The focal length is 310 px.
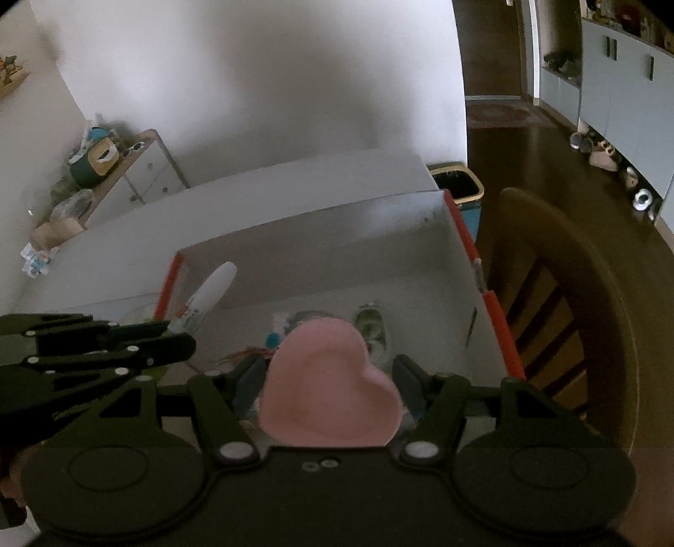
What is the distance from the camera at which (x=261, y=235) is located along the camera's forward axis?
27.7cm

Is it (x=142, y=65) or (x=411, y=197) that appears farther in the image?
(x=142, y=65)

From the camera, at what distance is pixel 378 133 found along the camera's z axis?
3.470ft

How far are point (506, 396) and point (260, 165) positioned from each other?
1275mm

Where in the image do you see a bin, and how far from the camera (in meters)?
[457,185], 1.080 meters

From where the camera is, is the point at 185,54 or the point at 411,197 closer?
the point at 411,197

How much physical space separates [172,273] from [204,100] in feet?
3.299

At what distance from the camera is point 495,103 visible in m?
1.924

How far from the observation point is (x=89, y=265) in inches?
21.61

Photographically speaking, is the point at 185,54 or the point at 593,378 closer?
the point at 593,378

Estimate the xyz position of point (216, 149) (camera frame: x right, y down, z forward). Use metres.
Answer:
(-0.471, -0.553, 1.109)

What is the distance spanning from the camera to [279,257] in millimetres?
295

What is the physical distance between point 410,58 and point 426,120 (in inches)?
9.99

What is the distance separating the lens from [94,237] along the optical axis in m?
0.631

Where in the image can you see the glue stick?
[211,290]

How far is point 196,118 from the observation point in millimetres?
996

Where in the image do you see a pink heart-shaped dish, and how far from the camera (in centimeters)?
[329, 383], 11.6 centimeters

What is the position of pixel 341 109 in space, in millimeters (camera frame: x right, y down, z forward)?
(26, -632, 987)

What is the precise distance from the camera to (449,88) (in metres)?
0.885

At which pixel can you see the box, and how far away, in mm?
(329, 236), 277 mm

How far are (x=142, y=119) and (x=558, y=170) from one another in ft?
6.932

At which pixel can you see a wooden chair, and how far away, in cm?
[560,295], 30.0 cm
